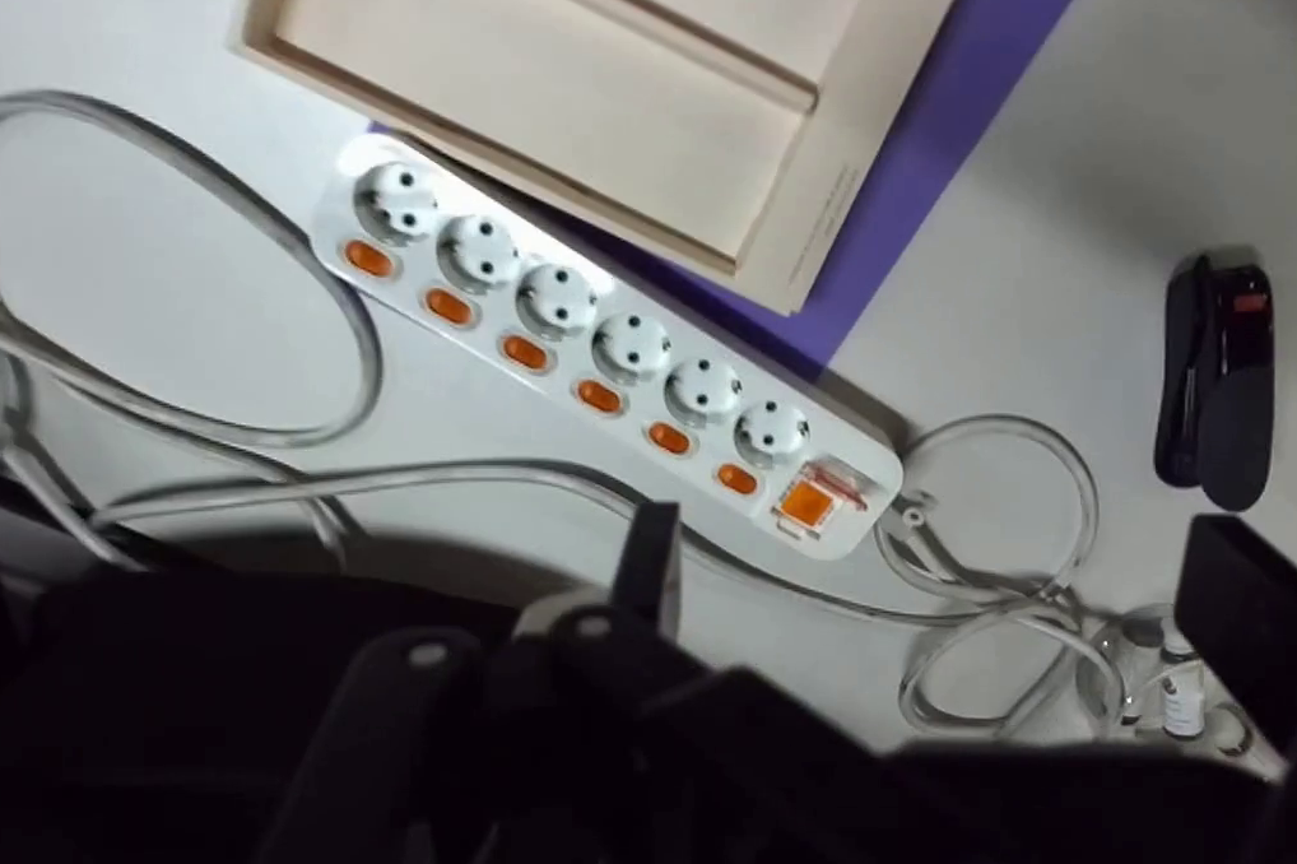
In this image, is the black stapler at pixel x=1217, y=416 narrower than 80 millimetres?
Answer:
Yes.
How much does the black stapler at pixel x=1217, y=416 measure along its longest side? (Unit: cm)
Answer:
Approximately 12 centimetres.
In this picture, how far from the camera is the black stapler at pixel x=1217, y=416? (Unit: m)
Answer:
Approximately 0.47 metres.
